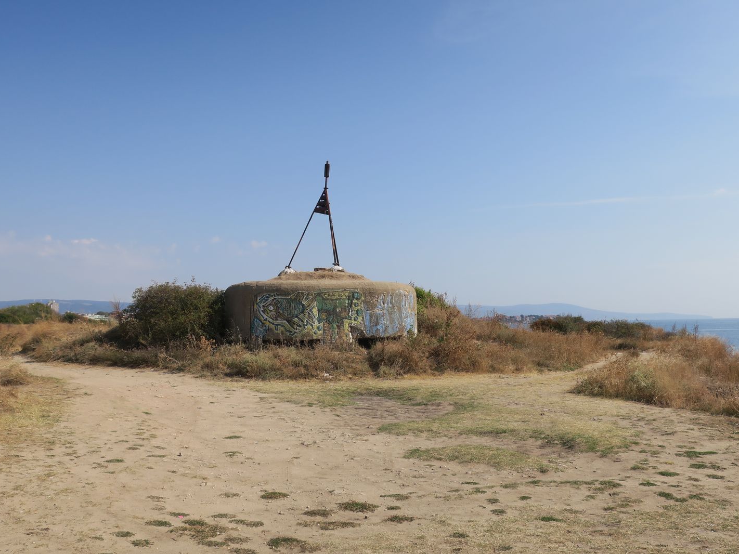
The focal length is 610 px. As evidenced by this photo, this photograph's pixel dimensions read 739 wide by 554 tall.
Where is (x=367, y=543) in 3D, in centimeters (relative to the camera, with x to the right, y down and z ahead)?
(-1, 195, 447)

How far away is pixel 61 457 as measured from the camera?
6.74 m

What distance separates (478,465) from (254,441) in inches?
121

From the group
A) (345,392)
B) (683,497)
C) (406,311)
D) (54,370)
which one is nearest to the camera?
(683,497)

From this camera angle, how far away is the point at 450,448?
7564mm

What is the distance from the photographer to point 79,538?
14.6 ft

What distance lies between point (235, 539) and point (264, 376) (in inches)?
390

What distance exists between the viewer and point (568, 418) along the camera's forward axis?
9204mm

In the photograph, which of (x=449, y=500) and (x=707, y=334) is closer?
(x=449, y=500)

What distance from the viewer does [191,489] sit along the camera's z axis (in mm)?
5930

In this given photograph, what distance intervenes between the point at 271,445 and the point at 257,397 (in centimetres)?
398

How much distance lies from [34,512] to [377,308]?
1262 cm

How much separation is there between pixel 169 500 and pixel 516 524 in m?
3.05

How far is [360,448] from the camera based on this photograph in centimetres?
781

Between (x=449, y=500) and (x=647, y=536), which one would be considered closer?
(x=647, y=536)

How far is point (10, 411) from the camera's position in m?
8.47

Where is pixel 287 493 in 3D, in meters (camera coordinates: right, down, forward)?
(-0.78, 2.09, 5.93)

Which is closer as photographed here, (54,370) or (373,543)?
(373,543)

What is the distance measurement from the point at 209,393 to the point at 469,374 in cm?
693

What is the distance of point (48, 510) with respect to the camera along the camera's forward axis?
198 inches

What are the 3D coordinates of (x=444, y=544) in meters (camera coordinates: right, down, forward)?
(0.55, 1.94, 4.39)

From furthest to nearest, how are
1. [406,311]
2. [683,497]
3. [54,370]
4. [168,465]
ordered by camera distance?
[406,311] → [54,370] → [168,465] → [683,497]

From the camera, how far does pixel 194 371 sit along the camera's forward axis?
1495cm
